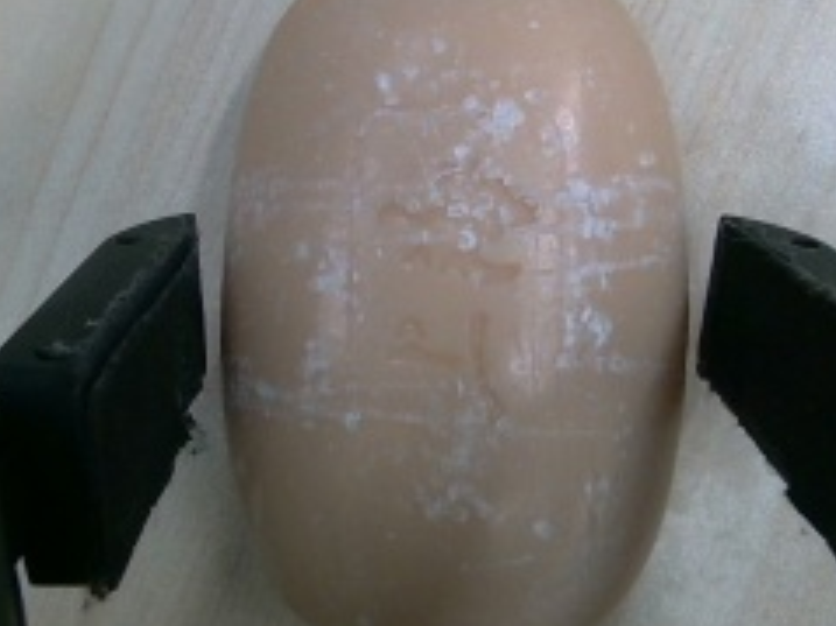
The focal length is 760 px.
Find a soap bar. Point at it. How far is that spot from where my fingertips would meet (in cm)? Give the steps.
Where the fingertips would meet: pixel (453, 267), depth ≈ 11.4 cm
Soap bar: pixel (456, 267), depth ≈ 7.4 cm
Forward = object depth - fingertip depth = 7.4 - 11.4 = -4.0 cm
Right of the fingertips ≈ -0.3 cm
Down from the fingertips ≈ -0.3 cm
Distance = √(forward² + right² + down²) = √((-4.0)² + (-0.3)² + (-0.3)²) = 4.0 cm
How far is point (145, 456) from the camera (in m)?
0.075
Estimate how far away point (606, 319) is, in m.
0.087
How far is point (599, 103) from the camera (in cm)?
8.1
